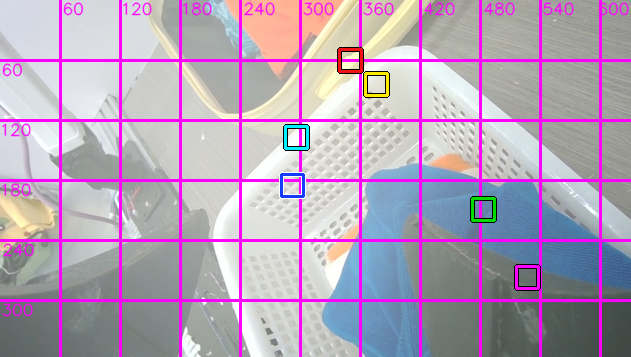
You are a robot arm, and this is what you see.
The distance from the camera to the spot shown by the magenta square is 78 mm.
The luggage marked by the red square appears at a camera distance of 320 mm.
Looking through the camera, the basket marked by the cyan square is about 308 mm away.
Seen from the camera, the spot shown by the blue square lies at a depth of 340 mm.
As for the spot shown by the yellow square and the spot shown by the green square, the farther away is the spot shown by the yellow square.
